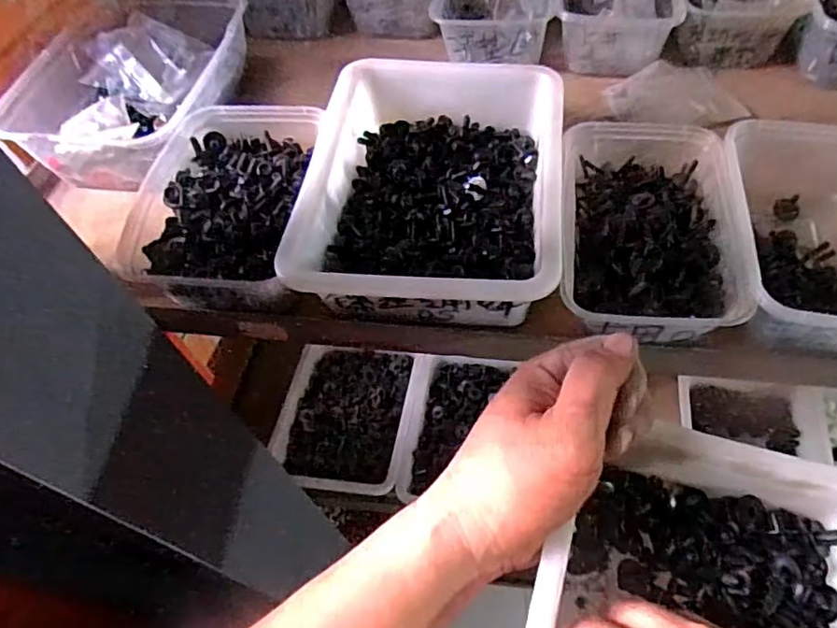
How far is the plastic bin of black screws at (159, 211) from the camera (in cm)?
42.7
